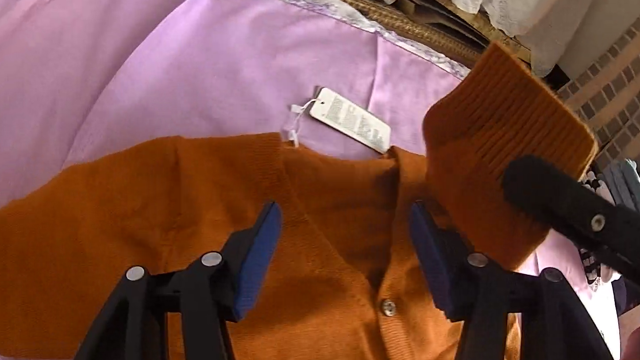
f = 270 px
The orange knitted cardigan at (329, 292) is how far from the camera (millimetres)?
146 millimetres
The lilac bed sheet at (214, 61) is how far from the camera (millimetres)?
235 millimetres
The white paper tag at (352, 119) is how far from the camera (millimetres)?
275 millimetres
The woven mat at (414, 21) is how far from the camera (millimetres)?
494 millimetres
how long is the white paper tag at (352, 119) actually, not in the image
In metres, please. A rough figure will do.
0.09 metres
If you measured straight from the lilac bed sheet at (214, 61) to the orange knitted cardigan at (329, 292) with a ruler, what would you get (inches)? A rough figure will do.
9 inches
